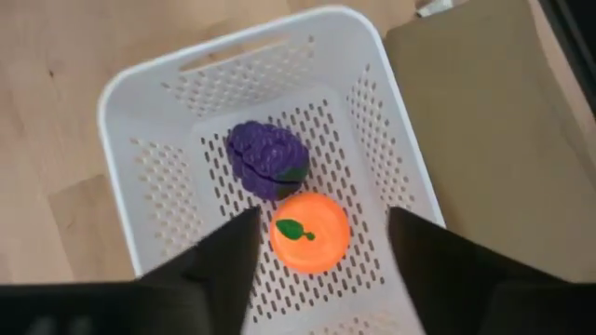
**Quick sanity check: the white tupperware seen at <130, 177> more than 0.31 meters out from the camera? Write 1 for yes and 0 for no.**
0

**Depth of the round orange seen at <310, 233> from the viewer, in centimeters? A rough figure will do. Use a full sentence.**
The distance from the camera to the round orange seen at <310, 233> is 18 centimeters.

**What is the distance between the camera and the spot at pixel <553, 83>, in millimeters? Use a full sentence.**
Seen from the camera, the spot at pixel <553, 83> lies at a depth of 229 millimeters.

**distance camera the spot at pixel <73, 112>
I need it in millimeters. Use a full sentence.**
From the lens, the spot at pixel <73, 112> is about 241 millimeters away.

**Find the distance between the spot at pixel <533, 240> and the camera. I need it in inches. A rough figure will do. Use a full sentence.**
The spot at pixel <533, 240> appears at a camera distance of 9 inches.

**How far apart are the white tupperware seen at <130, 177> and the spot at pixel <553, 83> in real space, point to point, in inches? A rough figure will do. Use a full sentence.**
A string stretched from the white tupperware seen at <130, 177> to the spot at pixel <553, 83> would measure 12 inches.

